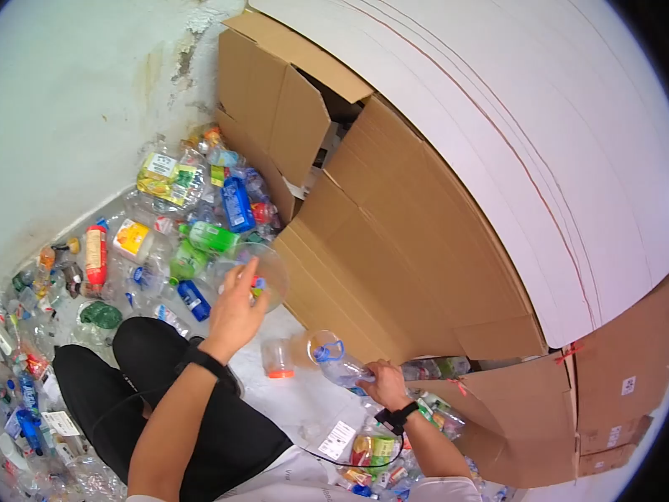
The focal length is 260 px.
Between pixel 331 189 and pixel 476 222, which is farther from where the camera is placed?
pixel 331 189

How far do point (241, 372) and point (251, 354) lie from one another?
7.5 centimetres

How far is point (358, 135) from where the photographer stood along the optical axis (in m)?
0.50

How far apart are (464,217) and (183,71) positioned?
833 mm

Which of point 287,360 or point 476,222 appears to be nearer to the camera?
point 476,222

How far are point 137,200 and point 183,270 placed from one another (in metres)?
0.32

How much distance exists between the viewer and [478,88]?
0.33 m

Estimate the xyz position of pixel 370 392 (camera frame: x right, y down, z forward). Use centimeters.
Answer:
(8.4, 30.1, 48.9)

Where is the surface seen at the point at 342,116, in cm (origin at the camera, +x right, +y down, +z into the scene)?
(2.9, -38.2, 66.3)

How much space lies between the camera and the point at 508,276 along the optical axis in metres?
0.43

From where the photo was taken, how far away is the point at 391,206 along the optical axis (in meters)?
0.57

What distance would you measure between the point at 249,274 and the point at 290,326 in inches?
21.78

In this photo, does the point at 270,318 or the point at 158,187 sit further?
the point at 270,318

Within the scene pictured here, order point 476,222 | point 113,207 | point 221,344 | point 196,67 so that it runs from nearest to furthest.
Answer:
point 221,344, point 476,222, point 196,67, point 113,207

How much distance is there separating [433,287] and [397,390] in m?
0.27

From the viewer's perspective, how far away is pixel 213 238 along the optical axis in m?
0.72

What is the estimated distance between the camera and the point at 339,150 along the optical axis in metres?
0.57

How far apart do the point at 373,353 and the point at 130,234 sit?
1.00 meters

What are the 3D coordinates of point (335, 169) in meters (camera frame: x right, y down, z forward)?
(0.006, -0.198, 0.605)

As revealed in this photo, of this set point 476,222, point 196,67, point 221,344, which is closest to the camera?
point 221,344

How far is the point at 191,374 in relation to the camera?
0.27 m

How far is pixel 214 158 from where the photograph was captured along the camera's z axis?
736 millimetres

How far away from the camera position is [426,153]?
437mm
